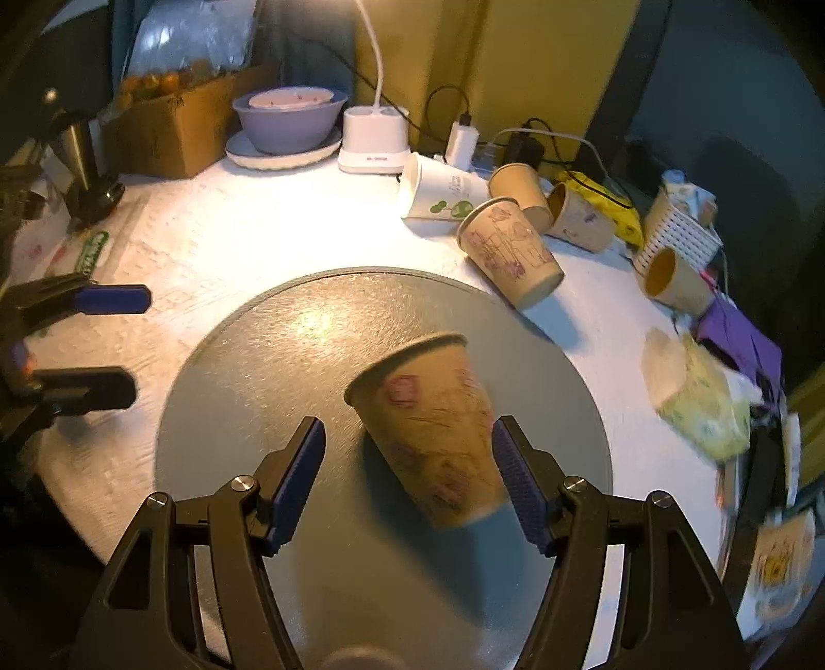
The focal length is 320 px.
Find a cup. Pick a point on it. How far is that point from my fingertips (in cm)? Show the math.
Where the fingertips would meet: pixel (410, 424), depth ≈ 12.9 cm
Cup: pixel (422, 403), depth ≈ 13.2 cm
Ahead = object depth − fingertip depth = 13.2 − 12.9 = 0.3 cm
Right of the fingertips ≈ 0.5 cm
Down from the fingertips ≈ -0.8 cm
Total distance = √(ahead² + right² + down²) = √(0.3² + 0.5² + (-0.8)²) = 1.0 cm
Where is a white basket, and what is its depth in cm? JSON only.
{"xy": [669, 222], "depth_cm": 28.5}
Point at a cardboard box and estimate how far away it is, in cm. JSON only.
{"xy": [173, 136], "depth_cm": 26.6}
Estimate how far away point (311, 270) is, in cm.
26.3
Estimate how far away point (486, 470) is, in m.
0.123
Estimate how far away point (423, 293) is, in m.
0.262
